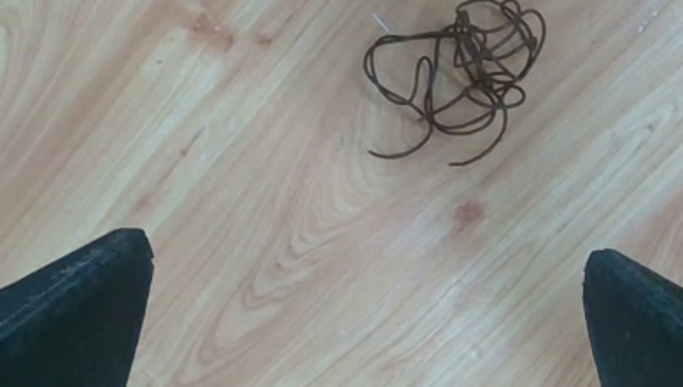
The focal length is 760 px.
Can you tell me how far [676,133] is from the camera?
0.37 meters

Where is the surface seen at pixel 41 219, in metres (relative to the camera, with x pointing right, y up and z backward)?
(-0.173, -0.015, -0.443)

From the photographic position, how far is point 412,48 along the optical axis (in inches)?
15.24

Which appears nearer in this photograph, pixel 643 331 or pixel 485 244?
pixel 643 331

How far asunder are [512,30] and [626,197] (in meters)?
0.10

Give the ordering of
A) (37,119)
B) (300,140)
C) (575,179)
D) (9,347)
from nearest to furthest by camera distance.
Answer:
(9,347), (575,179), (300,140), (37,119)

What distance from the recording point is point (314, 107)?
1.319 ft

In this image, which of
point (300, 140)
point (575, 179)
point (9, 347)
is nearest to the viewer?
point (9, 347)

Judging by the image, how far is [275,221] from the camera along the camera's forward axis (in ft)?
1.36

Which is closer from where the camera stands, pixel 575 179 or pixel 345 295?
pixel 575 179

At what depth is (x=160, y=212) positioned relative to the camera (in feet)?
1.41

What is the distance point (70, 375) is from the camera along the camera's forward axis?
11.4cm

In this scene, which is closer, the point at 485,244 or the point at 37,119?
the point at 485,244

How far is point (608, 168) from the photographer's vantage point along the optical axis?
1.238 feet

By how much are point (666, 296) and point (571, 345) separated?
0.984 ft

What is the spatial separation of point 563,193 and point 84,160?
0.26 metres

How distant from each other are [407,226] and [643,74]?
142mm

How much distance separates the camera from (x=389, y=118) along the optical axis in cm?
39.5

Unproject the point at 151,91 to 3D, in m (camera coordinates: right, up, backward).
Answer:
(-0.104, 0.056, -0.418)

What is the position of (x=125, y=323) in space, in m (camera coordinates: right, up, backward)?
(-0.039, -0.023, -0.140)

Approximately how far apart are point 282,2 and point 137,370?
226 millimetres

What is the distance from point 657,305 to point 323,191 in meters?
0.30

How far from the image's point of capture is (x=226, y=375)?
0.44m
